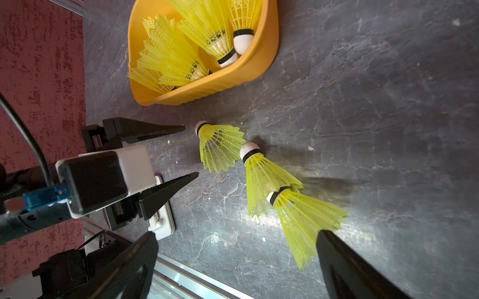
Q1. Camera-frame coordinates of the shuttlecock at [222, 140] (x right, y down, z forward), in centimetres?
A1. -2.0, -0.8, 24.0

